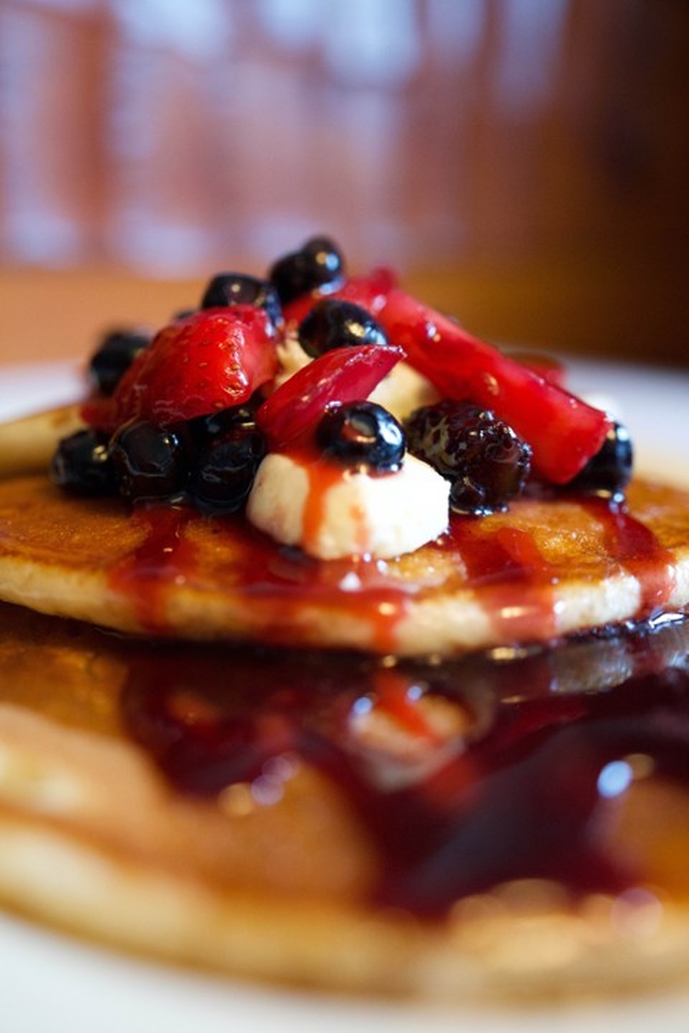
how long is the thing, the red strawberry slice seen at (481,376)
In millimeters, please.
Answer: around 42 millimeters
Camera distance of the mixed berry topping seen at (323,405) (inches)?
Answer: around 7.2 inches
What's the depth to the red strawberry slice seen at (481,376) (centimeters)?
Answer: around 19.8 centimeters
